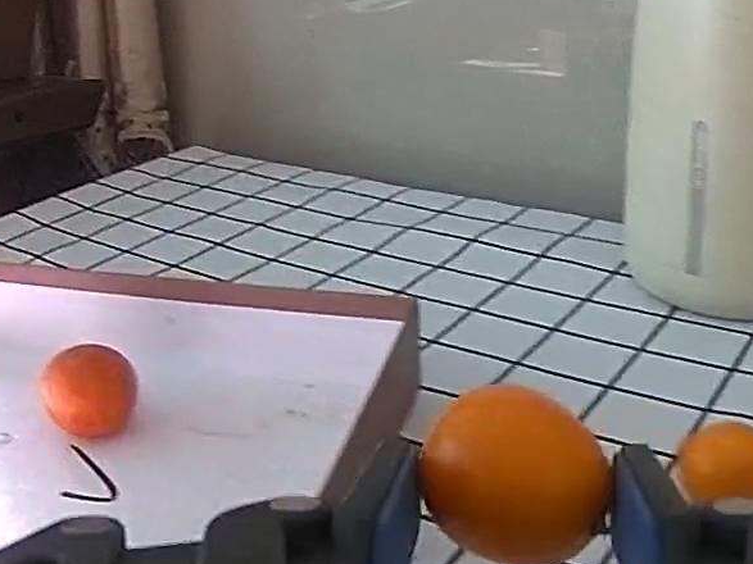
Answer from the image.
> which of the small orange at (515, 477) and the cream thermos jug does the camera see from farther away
The cream thermos jug
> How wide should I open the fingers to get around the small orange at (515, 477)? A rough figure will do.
0.03 m
